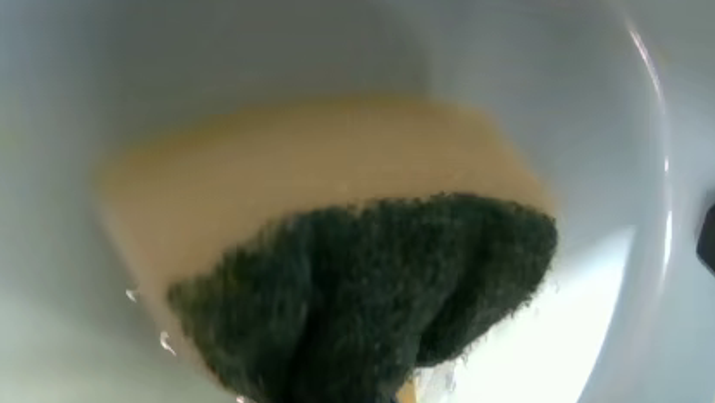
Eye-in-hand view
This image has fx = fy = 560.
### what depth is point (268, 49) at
Looks like 3.3 in.

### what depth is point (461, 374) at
Looks like 4.7 in.

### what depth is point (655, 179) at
Looks like 4.7 in.

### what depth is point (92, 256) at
Looks like 3.3 in.

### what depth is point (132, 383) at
Looks like 3.6 in.

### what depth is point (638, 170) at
Looks like 4.6 in.

